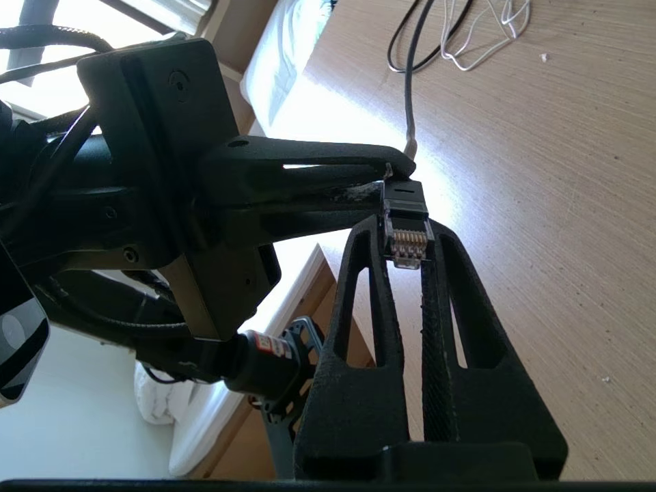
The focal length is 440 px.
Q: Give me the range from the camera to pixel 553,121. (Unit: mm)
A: 377 mm
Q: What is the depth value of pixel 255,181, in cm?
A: 15.1 cm
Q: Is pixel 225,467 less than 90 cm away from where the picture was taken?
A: no
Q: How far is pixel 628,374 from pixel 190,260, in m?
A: 0.270 m
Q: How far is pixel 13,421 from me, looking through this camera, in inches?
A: 67.1 in
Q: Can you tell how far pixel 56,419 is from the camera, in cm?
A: 177.8 cm
